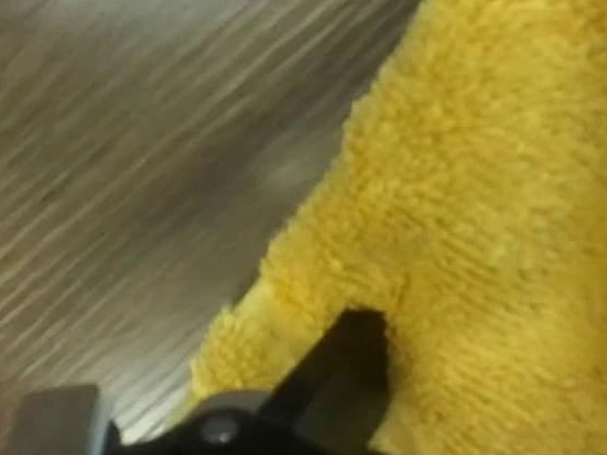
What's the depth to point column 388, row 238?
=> Estimated at 14.0 cm.
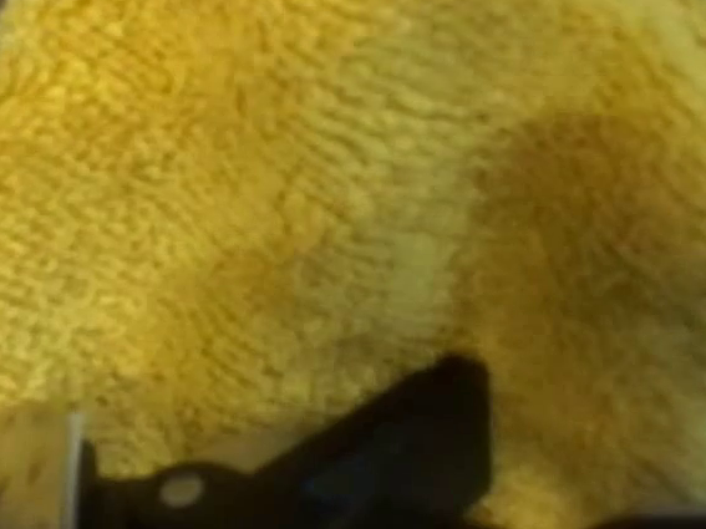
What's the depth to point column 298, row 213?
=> Estimated at 12.3 cm.
